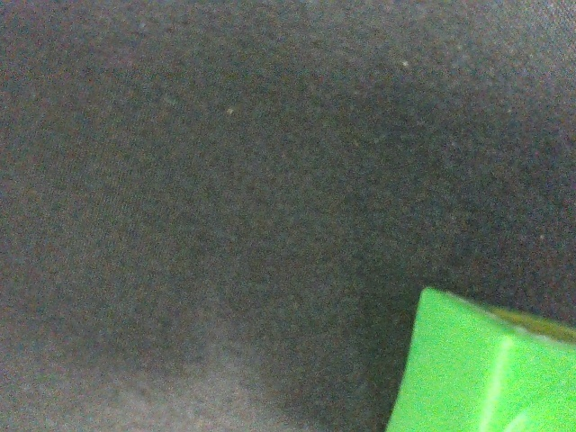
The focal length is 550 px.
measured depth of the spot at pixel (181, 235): 3.8 in
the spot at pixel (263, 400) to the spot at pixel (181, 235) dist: 1.3 in
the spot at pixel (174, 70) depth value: 3.8 in
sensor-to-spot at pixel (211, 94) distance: 3.8 in
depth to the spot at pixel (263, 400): 3.8 in
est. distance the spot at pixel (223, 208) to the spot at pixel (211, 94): 0.8 in
